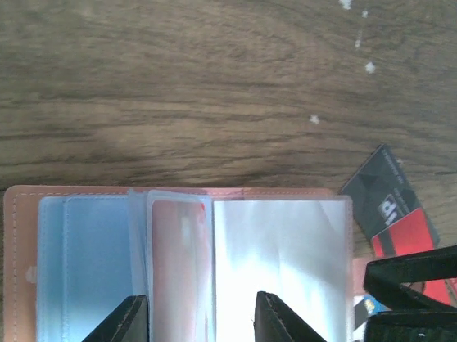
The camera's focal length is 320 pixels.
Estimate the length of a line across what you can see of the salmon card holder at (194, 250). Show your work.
Real size: about 16.8 cm
Opposite edges: (4, 287), (351, 289)
Size in the image = sqrt((351 - 4)^2 + (289 - 287)^2) = 347 px
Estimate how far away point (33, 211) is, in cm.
12.6
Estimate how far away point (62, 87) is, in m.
0.133
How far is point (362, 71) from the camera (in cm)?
20.5
